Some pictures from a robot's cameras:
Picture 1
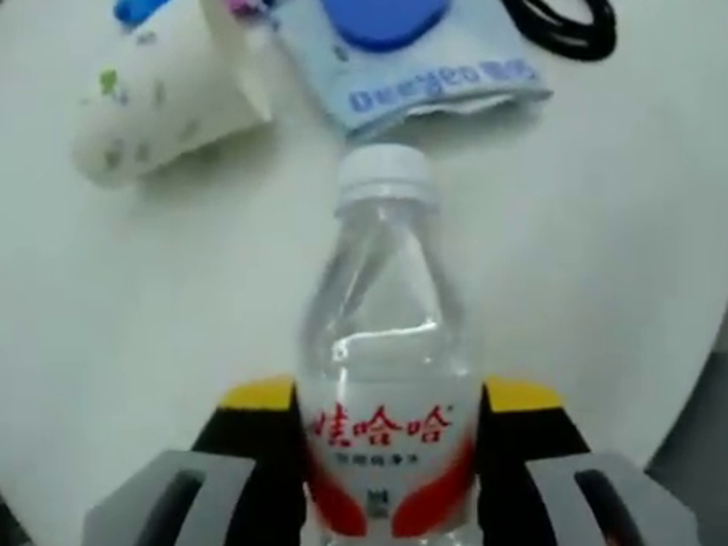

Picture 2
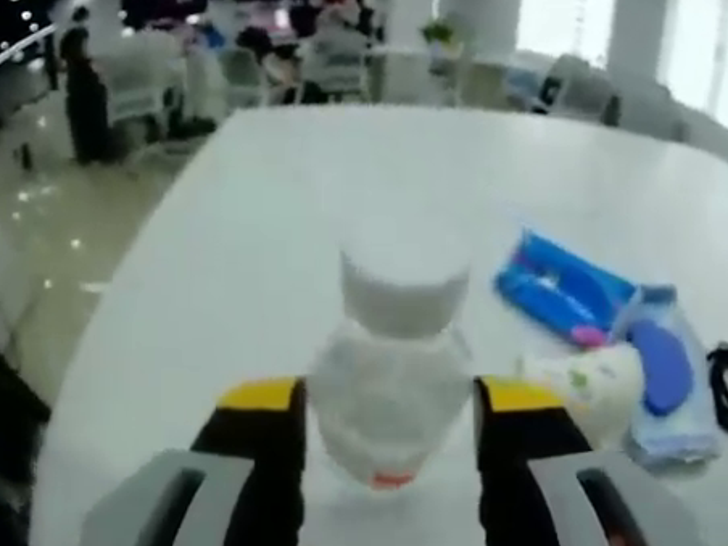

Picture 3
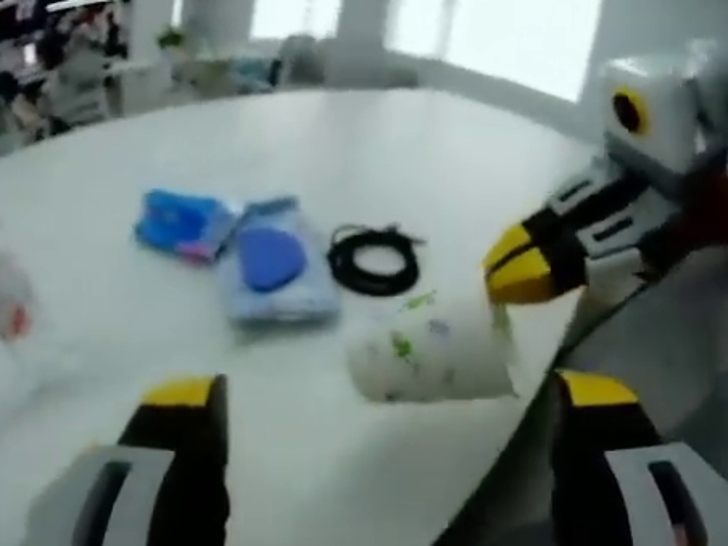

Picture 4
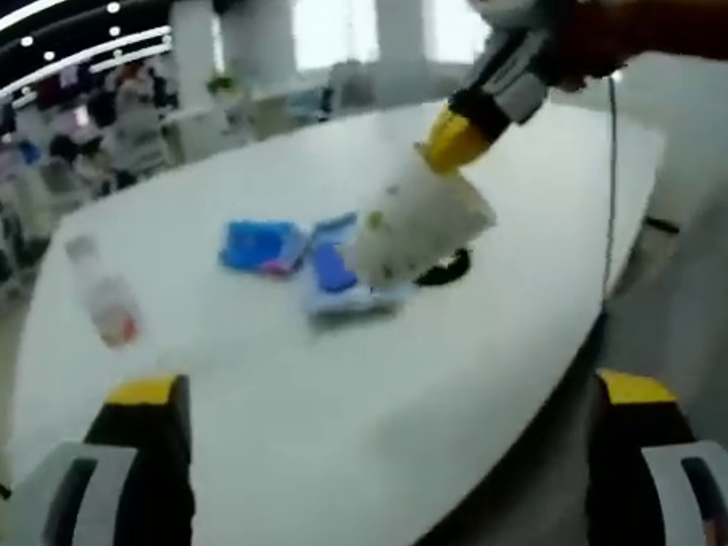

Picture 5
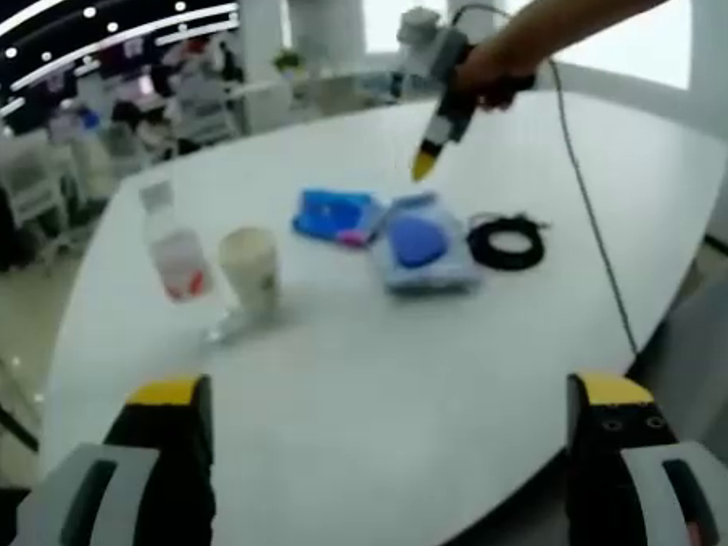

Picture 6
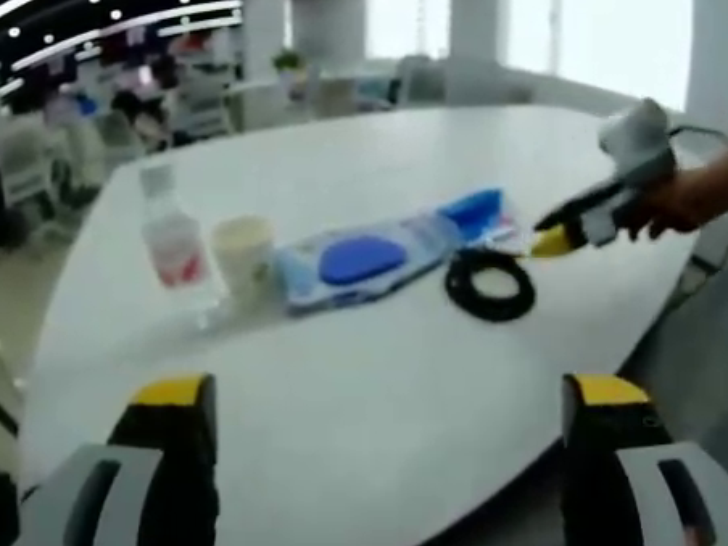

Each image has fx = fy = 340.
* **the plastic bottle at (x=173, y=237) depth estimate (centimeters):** 27.4
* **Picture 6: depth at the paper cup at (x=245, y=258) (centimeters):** 32.4
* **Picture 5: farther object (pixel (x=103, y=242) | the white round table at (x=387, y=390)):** pixel (x=103, y=242)
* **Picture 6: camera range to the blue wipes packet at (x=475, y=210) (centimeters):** 47.4
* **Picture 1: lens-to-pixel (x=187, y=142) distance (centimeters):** 11.3
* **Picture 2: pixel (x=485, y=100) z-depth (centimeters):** 262.6
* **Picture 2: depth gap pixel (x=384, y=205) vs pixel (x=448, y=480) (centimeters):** 25.5
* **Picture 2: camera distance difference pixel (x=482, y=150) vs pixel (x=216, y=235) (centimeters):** 24.5
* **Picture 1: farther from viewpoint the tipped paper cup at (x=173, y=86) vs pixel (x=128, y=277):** pixel (x=128, y=277)
